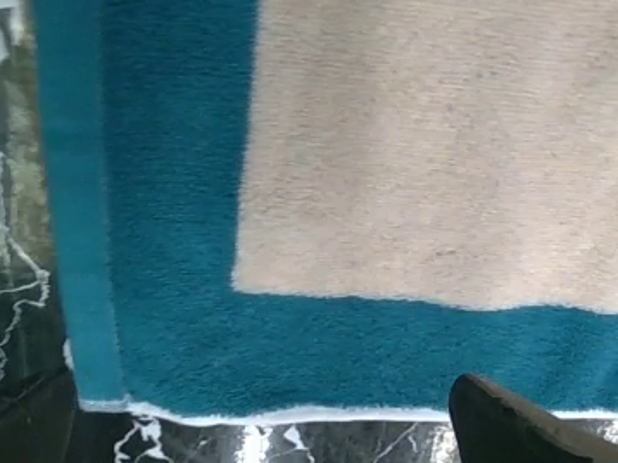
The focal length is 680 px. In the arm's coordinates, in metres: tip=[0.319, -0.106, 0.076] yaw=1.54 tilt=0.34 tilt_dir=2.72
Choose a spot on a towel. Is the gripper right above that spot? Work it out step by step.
Towel: pixel (387, 140)
Where the gripper would land: (234, 255)
Error right in the image: about 0.044 m
Error up in the image: about 0.034 m
Image right, in the arm's axes = (cos(yaw), sin(yaw)) = (cos(1.54), sin(1.54)) = (0.031, 1.000)
Image up, in the arm's axes = (-sin(yaw), cos(yaw)) = (-1.000, 0.031)
Move = error right * image right + error up * image up = 0.044 * (0.031, 1.000) + 0.034 * (-1.000, 0.031) = (-0.033, 0.045) m
Goal = tip + move = (0.319, -0.106) + (-0.033, 0.045) = (0.286, -0.061) m
Distance to move = sqrt((-0.033)^2 + 0.045^2) = 0.056 m
Lined up (within 0.02 m)? 0.056 >= 0.02, so no
